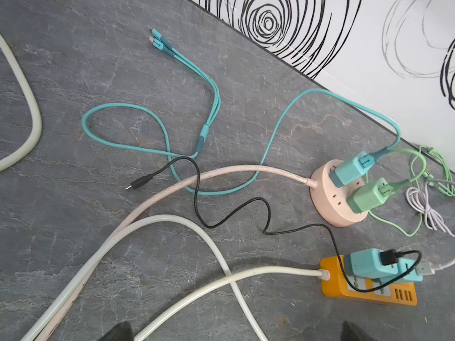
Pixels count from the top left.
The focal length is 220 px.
to avoid bumping into the single teal charger @ (x=348, y=169), should the gripper go left or right?
left
In this photo, would you say the orange rectangular power strip @ (x=335, y=290) is down or up from the single teal charger @ (x=348, y=169)?
down
Looking at the picture, is the green charger @ (x=367, y=198) down or up from the orange rectangular power strip @ (x=335, y=290)? Just say which.
up
